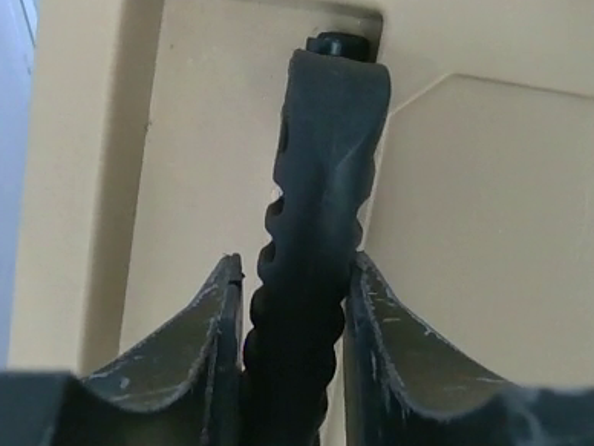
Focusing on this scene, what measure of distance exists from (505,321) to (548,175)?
40 millimetres

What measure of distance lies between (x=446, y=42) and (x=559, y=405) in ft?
0.421

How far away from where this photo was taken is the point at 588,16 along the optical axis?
0.443ft

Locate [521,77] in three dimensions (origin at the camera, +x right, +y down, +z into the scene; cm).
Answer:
(5.5, -3.5, 14.3)

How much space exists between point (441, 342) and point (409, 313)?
0.040 feet

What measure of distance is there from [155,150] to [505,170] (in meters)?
0.110

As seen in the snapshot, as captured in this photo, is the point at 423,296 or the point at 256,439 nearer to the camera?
the point at 256,439

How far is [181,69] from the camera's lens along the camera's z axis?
7.32 inches

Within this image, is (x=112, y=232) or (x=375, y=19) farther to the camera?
(x=112, y=232)

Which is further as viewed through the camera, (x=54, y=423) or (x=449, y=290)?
(x=449, y=290)

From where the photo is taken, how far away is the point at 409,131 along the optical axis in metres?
0.157

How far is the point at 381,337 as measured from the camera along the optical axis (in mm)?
92

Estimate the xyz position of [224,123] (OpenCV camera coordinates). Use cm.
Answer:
(-2.2, -3.1, 18.5)

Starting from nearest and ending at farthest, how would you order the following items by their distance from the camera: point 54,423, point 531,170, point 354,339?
point 54,423 → point 354,339 → point 531,170

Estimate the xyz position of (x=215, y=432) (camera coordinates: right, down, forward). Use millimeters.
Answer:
(-11, 28, 83)

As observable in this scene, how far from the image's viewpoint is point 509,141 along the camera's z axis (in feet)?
0.489

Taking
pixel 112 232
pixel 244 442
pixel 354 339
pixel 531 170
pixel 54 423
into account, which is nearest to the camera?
pixel 54 423

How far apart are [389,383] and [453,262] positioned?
0.310 feet

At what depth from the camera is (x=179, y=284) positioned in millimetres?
205

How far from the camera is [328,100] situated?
0.117 meters

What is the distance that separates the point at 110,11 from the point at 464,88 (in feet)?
0.349

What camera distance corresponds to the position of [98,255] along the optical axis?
20.2 centimetres

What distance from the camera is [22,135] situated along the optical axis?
1.623 feet
